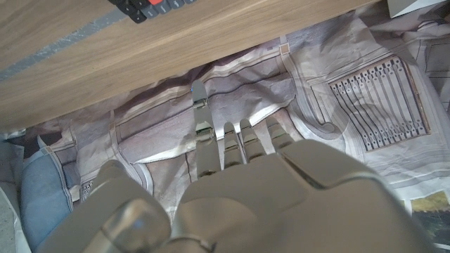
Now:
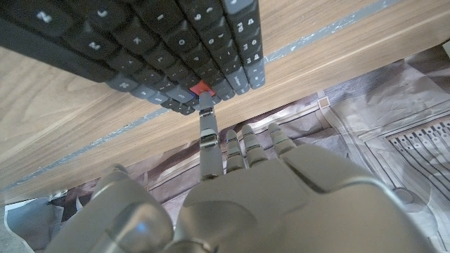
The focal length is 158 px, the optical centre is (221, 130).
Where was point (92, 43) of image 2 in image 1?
out of view
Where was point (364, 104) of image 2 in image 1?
[318, 53]
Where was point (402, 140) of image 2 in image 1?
[339, 86]
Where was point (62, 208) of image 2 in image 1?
[22, 147]
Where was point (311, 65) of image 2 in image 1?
out of view
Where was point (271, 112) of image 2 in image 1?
[237, 55]
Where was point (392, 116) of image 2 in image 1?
[336, 64]
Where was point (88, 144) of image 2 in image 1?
[35, 52]
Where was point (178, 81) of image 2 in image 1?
out of view
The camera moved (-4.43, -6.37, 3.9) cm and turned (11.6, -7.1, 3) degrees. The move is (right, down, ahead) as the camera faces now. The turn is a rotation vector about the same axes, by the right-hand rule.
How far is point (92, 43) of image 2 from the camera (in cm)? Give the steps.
In image 1: out of view, so can't triangulate
Depth: about 7.8 cm
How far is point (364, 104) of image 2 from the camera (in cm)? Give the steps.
In image 1: (318, 53)
Lens distortion: small, but non-square pixels can throw off triangulation
Depth: about 39.7 cm
